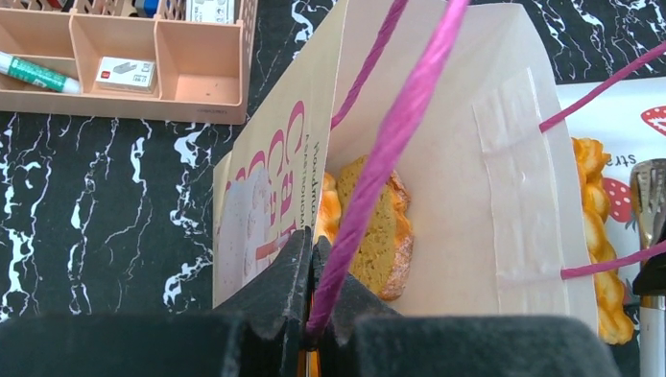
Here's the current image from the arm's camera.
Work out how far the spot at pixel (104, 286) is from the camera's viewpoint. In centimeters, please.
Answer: about 38.9 centimeters
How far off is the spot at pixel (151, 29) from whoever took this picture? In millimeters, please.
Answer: about 398 millimeters
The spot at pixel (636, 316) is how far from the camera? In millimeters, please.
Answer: about 434 millimeters
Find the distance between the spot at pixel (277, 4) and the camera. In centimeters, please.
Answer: about 52.1 centimeters
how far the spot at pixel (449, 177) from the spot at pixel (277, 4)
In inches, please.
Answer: about 14.0 inches
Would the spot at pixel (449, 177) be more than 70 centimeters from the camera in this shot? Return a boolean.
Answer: false
